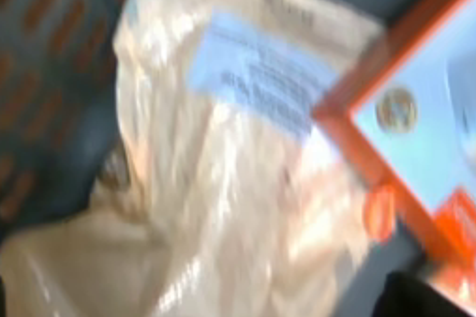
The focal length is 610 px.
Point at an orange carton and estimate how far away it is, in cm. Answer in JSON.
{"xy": [471, 107], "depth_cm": 21.8}
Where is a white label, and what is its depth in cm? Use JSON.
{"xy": [267, 77], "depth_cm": 24.0}
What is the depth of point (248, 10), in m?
0.251
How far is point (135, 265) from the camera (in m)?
0.240
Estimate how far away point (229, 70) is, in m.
0.242
